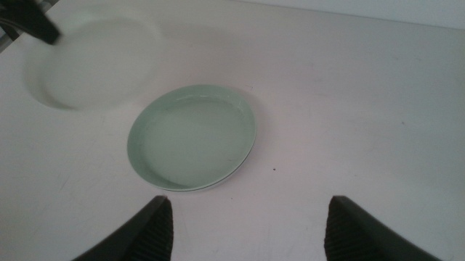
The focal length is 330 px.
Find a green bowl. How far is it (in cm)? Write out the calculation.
Location: (193, 138)
Edge pixels: (133, 167), (250, 109)
Span in the image = √((250 - 133)² + (167 - 109)²) = 131 px
Physical span ≈ 18.5 cm
Depth = focal length × physical span / span in the image = 330 × 18.5 / 131 = 46.6 cm
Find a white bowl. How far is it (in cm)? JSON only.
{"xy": [91, 65], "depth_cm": 59.5}
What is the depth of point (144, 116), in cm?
50.7
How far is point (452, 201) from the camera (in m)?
0.39
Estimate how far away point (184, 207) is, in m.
0.43
